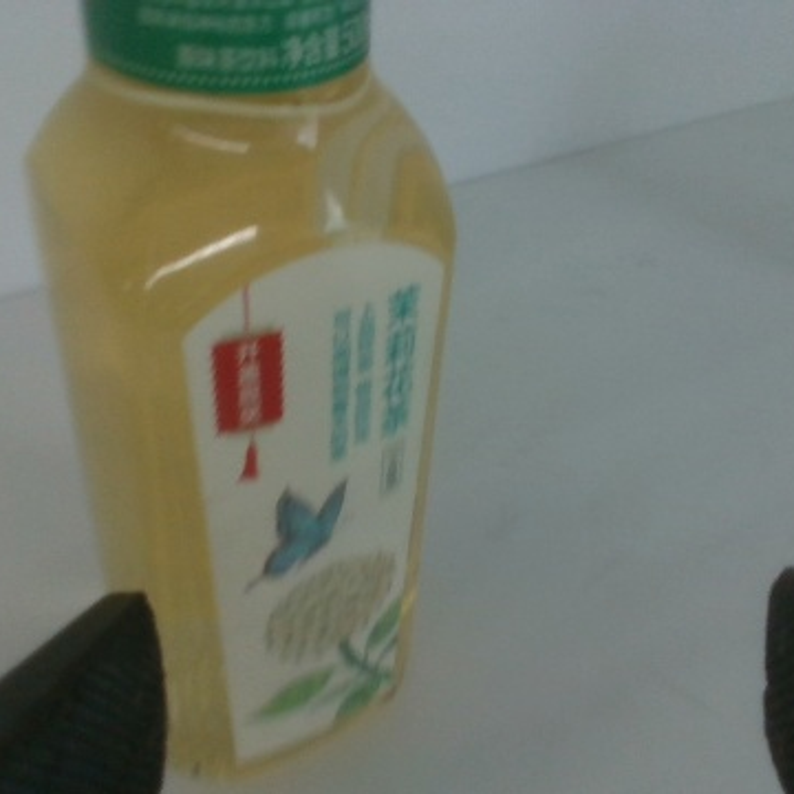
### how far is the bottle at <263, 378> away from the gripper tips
approx. 2.1 inches

